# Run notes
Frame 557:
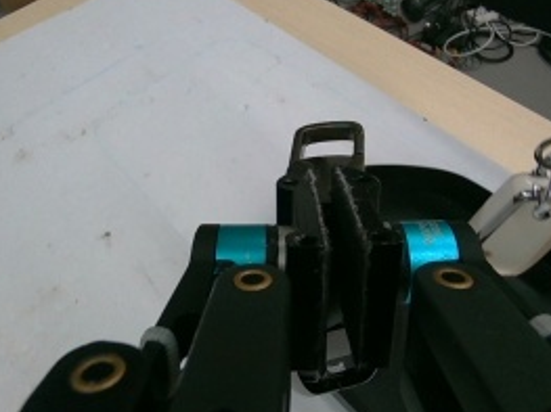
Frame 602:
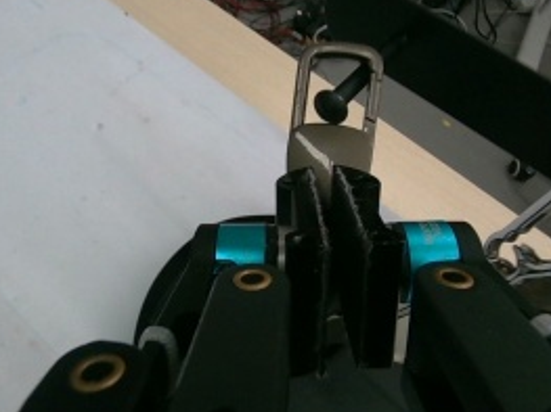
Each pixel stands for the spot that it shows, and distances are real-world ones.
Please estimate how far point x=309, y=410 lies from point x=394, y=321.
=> 188mm
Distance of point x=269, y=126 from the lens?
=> 342mm
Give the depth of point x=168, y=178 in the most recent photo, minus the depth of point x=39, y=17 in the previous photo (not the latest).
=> -220mm
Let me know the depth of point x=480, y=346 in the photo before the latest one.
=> 56mm
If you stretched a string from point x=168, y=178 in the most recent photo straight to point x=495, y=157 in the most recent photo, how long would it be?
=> 1139mm
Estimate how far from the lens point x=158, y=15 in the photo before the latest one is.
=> 482mm
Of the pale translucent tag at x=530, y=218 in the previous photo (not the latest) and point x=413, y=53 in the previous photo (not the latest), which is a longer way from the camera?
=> point x=413, y=53 in the previous photo (not the latest)
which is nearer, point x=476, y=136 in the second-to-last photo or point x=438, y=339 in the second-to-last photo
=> point x=438, y=339 in the second-to-last photo
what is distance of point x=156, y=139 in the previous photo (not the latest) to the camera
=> 380mm
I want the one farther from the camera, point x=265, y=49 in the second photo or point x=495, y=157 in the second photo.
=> point x=495, y=157 in the second photo
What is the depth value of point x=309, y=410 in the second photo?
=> 246mm
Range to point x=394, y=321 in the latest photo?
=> 80mm
